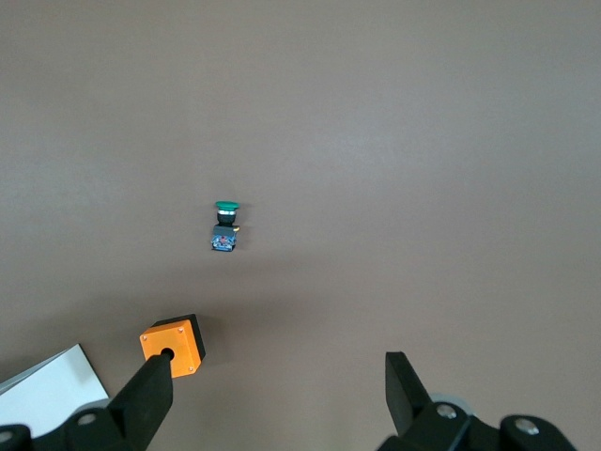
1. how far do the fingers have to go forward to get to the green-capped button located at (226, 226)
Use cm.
43
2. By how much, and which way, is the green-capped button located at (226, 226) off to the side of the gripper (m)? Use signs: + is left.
0.11
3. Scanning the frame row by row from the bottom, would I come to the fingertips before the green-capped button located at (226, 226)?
yes
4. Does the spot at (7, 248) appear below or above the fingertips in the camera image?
above
